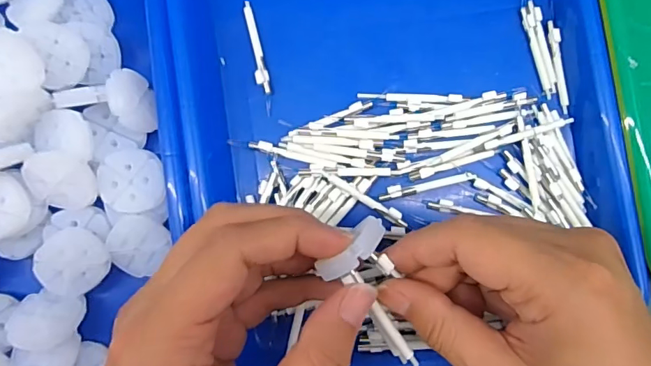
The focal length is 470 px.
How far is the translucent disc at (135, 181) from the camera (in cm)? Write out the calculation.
Edge pixels: (96, 182), (165, 182)
Real size ≈ 3.9 cm
Size in the image = 165 − 96 = 69 px
Depth = focal length × real size / size in the image = 470 × 3.9 / 69 = 26.6 cm
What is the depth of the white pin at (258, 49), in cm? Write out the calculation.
Edge pixels: (248, 1), (265, 94)
Real size ≈ 5.9 cm
Size in the image = √((265 − 248)² + (94 − 1)²) = 95 px
Depth = focal length × real size / size in the image = 470 × 5.9 / 95 = 29.2 cm
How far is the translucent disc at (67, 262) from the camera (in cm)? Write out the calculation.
Edge pixels: (32, 262), (111, 262)
Real size ≈ 4.5 cm
Size in the image = 111 − 32 = 79 px
Depth = focal length × real size / size in the image = 470 × 4.5 / 79 = 26.8 cm
